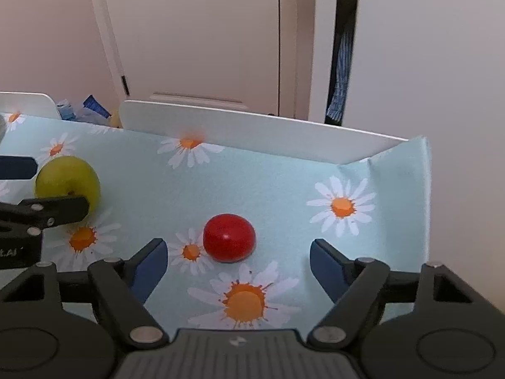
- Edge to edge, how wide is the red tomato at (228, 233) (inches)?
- 1.3 inches
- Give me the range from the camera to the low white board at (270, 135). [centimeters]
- 25.5 centimeters
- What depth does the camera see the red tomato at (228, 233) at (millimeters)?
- 189 millimeters
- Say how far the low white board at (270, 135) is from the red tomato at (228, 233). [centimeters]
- 10.0 centimeters
